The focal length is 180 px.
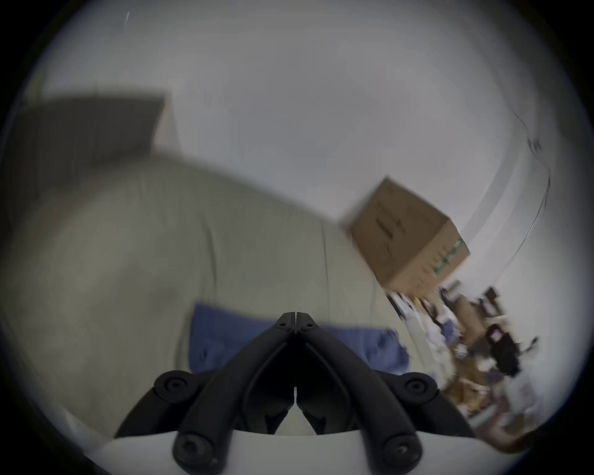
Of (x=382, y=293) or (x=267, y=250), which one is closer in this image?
(x=267, y=250)

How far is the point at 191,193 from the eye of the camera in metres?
0.584

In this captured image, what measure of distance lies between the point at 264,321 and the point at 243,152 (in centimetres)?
92.2

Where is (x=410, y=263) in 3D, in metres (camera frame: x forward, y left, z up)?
(0.743, -0.551, -0.124)

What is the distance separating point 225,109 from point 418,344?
1.536 metres

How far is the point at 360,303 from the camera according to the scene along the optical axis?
0.608 meters

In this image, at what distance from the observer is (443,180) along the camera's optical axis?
1126 mm

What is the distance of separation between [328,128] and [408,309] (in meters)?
1.109

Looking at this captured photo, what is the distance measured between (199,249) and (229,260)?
84 millimetres

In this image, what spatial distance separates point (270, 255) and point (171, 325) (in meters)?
0.360

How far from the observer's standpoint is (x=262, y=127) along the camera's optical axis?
851 millimetres

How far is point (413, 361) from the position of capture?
0.489 metres

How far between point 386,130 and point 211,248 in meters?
1.179

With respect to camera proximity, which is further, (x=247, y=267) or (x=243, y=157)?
(x=243, y=157)

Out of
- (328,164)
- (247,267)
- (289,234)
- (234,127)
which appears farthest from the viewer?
(328,164)

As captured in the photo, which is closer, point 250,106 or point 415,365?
point 415,365

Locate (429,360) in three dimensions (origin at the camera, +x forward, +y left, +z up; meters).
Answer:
(0.489, -0.568, -0.529)

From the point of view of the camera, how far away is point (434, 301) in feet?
3.396

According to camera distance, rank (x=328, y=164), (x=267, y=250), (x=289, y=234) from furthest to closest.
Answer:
(x=328, y=164)
(x=289, y=234)
(x=267, y=250)

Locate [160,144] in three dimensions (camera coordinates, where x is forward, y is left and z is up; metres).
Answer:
(0.778, 0.859, 0.592)

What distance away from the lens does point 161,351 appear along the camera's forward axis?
0.193 meters

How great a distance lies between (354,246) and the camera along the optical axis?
41.53 inches

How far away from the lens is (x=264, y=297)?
411 millimetres
